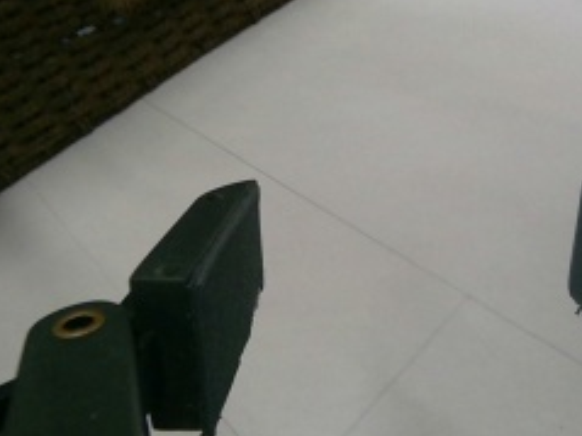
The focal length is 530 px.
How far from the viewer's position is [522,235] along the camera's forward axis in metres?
0.203

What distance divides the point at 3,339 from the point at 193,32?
239 millimetres

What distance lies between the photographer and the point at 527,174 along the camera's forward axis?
0.733 ft

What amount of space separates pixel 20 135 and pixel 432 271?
28.2 cm

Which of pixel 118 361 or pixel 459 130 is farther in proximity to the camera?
pixel 459 130

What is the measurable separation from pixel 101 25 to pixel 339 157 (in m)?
0.195

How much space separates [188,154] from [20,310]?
0.117 m

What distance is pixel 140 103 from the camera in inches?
15.35

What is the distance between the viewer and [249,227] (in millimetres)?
97

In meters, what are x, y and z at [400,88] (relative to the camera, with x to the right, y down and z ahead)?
(0.064, -0.075, 0.299)

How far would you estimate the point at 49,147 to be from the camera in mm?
372

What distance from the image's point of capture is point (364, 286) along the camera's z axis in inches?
8.50

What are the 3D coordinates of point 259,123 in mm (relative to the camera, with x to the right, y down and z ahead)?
(-18, -58, 323)

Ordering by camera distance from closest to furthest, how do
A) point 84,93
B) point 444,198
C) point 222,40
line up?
point 444,198
point 84,93
point 222,40

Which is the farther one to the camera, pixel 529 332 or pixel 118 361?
pixel 529 332

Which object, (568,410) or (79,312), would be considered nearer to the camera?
(79,312)

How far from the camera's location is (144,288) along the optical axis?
0.073 meters

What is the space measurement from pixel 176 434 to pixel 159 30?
0.282 metres

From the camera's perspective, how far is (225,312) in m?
0.084

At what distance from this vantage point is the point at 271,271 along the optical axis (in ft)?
0.785

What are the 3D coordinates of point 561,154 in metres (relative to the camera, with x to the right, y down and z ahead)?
(0.122, -0.028, 0.223)

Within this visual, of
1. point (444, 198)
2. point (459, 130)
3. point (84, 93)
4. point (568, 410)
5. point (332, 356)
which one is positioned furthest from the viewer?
point (84, 93)

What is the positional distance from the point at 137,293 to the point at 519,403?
138 mm
